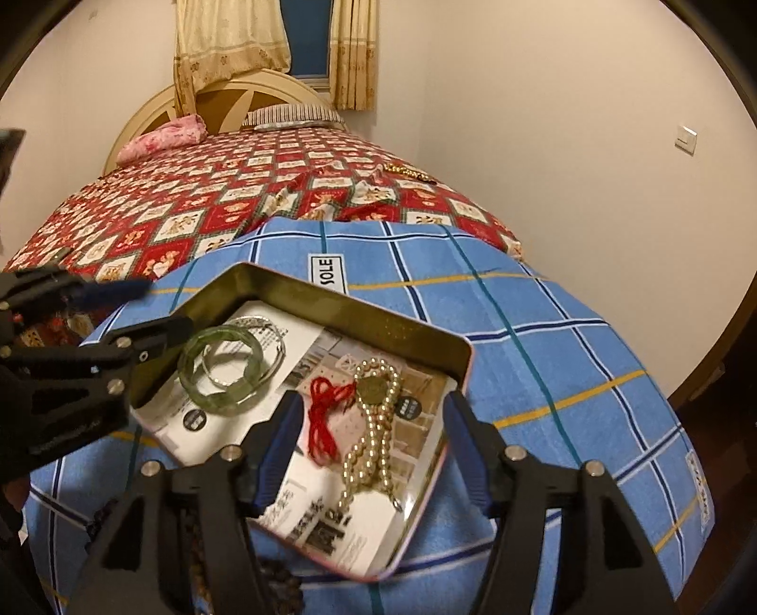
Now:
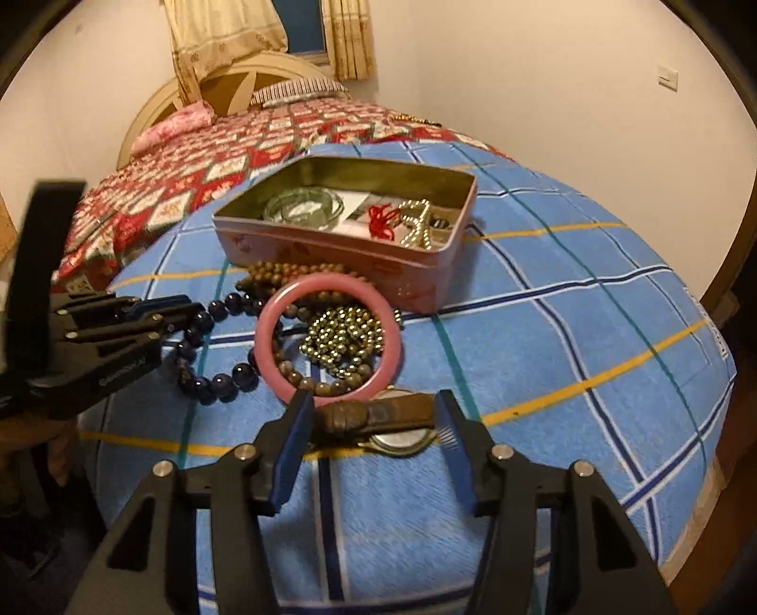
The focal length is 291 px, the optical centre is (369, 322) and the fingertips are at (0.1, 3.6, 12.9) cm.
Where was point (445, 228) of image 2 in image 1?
[416, 418]
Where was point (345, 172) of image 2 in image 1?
[291, 291]
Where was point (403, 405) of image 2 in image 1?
out of view
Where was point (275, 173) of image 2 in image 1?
[205, 286]
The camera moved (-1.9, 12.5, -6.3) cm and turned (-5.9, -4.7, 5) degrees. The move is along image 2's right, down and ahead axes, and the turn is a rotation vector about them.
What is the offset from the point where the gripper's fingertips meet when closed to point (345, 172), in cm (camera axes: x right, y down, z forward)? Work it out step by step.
Match in image 1: (291, 291)
Lens distortion: too large to triangulate
Depth ≈ 29.0 cm
Right of the camera ≈ -2.7 cm
Down from the camera ≈ -16.6 cm
From the fingertips = (right, down, depth) - fingertips = (-2.7, -16.6, 29.0) - (0.1, 3.6, 12.9) = (-2.8, -20.2, 16.1) cm
Is that point where the fingertips would close? no
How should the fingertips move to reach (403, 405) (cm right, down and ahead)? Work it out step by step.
Match in image 1: out of view, so can't triangulate
Depth ≈ 13.0 cm
Right of the camera = (x - centre x) × depth / focal length = (403 - 369) × 13.0 / 291 = 1.5 cm
Down from the camera = (y - centre y) × depth / focal length = (405 - 322) × 13.0 / 291 = 3.7 cm
From the fingertips = (right, down, depth) - fingertips = (1.5, 3.7, 13.0) - (0.1, 3.6, 12.9) = (1.4, 0.1, 0.1) cm
Is that point where the fingertips would close? yes
